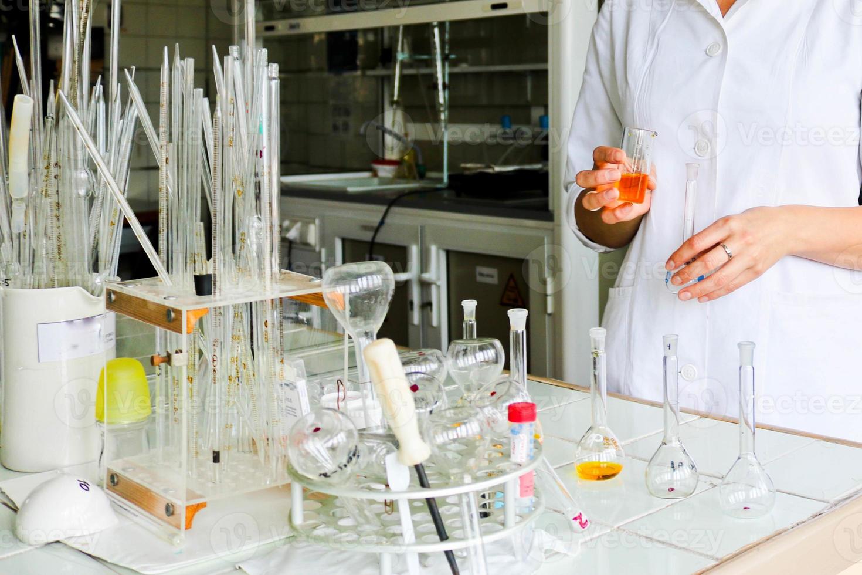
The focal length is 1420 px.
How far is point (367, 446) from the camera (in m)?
1.133
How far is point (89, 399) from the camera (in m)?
1.386
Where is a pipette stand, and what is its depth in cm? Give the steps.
Pixel: (170, 449)
Edges: (170, 540), (203, 297)
Size in pixels = √((203 − 170)² + (540 − 297)²) = 245 px
True size ≈ 21.6 cm
Distance from the camera = focal length × true size ÷ size in pixels = 1420 × 21.6 ÷ 245 = 125.2 cm
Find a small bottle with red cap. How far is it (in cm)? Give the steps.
Pixel: (522, 449)
Edges: (521, 402), (524, 513)
Size in pixels = √((524 − 521)² + (513 − 402)²) = 111 px
True size ≈ 8.8 cm
Distance from the camera = focal length × true size ÷ size in pixels = 1420 × 8.8 ÷ 111 = 112.6 cm
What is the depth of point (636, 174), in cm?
156.9
